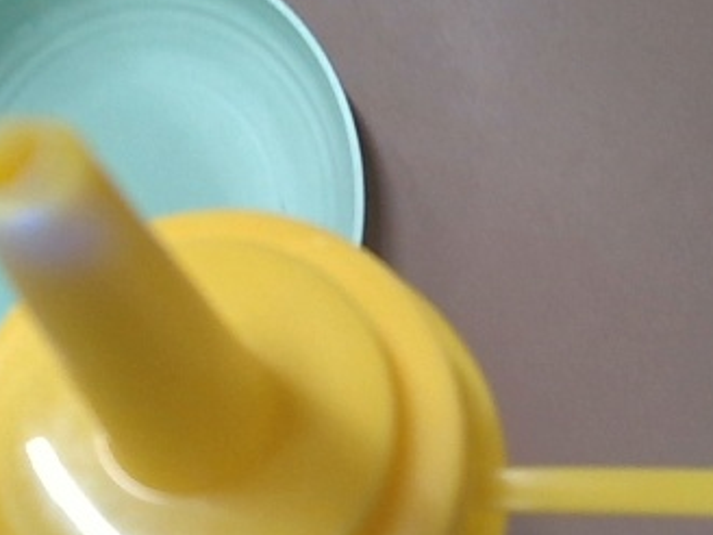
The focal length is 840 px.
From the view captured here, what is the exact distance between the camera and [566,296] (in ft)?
0.953

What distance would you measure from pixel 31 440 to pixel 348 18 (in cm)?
27.4

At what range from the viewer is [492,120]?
0.304 m

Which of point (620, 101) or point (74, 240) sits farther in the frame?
point (620, 101)

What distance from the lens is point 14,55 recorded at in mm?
343

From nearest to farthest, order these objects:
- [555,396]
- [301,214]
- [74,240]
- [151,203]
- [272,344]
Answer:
[74,240] → [272,344] → [555,396] → [301,214] → [151,203]

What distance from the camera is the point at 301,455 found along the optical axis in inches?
2.71

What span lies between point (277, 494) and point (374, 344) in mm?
16

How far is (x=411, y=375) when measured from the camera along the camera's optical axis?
0.077 metres

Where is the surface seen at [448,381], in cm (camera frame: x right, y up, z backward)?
(0.9, -1.1, -7.7)

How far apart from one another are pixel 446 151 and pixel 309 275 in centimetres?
23.4

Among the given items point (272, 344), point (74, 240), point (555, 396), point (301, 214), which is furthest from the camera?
point (301, 214)

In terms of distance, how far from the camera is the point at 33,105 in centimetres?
34.8

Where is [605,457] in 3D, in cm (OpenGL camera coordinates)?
(8.5, -6.5, -28.1)

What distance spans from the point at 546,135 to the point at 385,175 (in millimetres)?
59

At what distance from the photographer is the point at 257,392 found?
0.222 ft

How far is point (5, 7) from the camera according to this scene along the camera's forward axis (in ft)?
1.098

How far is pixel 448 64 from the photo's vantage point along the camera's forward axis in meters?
0.311

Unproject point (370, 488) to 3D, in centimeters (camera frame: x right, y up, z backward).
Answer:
(0.1, -1.8, -6.8)

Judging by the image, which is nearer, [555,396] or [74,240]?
[74,240]

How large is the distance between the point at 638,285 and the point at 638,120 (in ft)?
0.185

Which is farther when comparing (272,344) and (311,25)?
(311,25)

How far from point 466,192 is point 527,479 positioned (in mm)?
224
